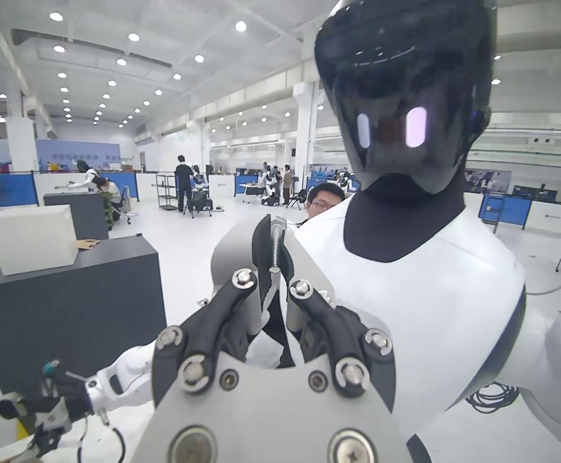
camera to point x=487, y=186 distance pls
No need to be exact. 17 feet.
Order point x=452, y=429 and point x=100, y=50 by distance to the camera: which is closest? Point x=452, y=429.
hey which is further back, point x=65, y=90 or point x=154, y=291 Point x=65, y=90.
Any idea how far point x=100, y=50 is from point x=452, y=429? No need to be exact. 28 feet.
Report the depth value at point x=116, y=36. No need to be exact. 14 feet.
What's the distance to point x=215, y=178 from the camera position? No need to be exact. 23 feet.
What is the distance between point x=65, y=90 and point x=116, y=36, measured point to point? No need to be exact. 11 feet.
